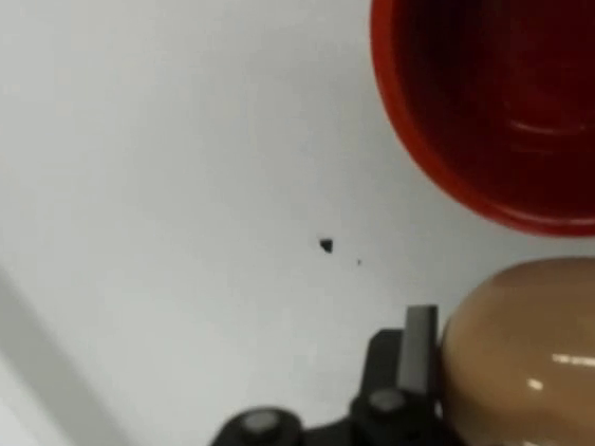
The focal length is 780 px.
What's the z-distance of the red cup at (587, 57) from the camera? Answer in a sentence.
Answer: That's 8.8 in.
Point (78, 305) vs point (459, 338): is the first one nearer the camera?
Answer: no
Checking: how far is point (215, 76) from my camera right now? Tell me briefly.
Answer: 11.0 in.
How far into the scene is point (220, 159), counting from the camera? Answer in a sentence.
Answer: It's 11.4 in away.
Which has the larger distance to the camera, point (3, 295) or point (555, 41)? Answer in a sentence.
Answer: It's point (3, 295).
